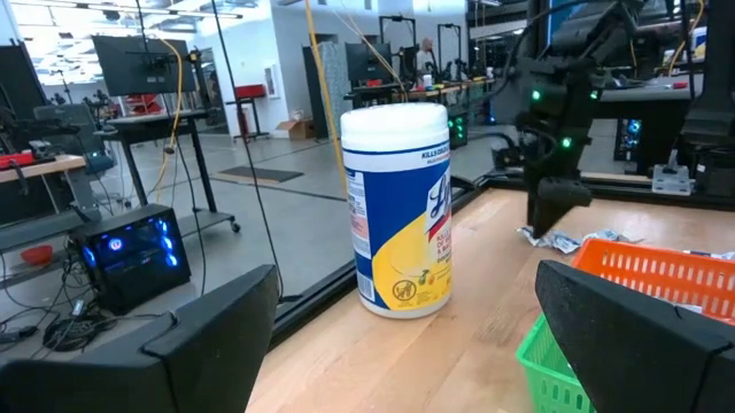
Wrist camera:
the depth at the point at (386, 177)? ~0.32 meters.
the depth at the point at (168, 124)? ~2.13 meters.
the depth at the point at (283, 37)? ~4.98 meters.
the depth at the point at (410, 250)? ~0.35 meters.
the depth at the point at (397, 240)? ~0.34 meters.
the depth at the point at (415, 21)? ~4.66 meters.
What depth would a depth sensor at the camera report for the point at (337, 184)? ~3.31 meters.
Measure the point at (337, 184) to the point at (397, 240), straight line. ~3.00 meters.
